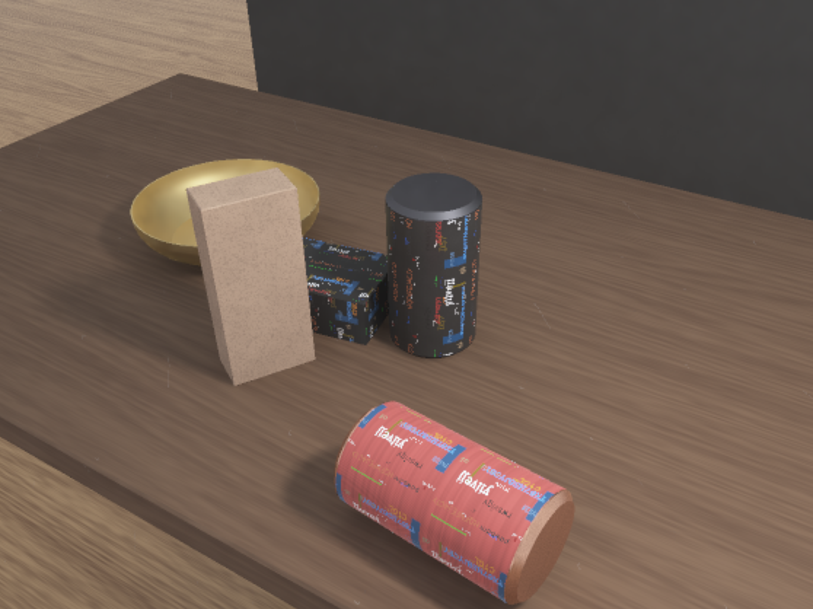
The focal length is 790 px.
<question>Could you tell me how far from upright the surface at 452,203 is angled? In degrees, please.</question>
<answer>88</answer>
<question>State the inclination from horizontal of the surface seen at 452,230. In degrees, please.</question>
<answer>90</answer>
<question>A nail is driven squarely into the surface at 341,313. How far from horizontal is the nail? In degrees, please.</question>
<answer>0</answer>
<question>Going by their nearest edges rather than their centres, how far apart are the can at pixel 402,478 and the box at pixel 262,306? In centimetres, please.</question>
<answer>12.0</answer>
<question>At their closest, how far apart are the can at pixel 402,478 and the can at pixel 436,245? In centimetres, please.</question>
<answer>10.0</answer>
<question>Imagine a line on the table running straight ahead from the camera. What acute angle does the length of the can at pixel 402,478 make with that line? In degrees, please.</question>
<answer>52</answer>
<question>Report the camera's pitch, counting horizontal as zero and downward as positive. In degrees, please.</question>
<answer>35</answer>
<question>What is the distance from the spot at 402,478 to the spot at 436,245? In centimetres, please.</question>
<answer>17.5</answer>
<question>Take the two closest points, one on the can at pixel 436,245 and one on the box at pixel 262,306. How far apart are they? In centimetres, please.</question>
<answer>6.0</answer>
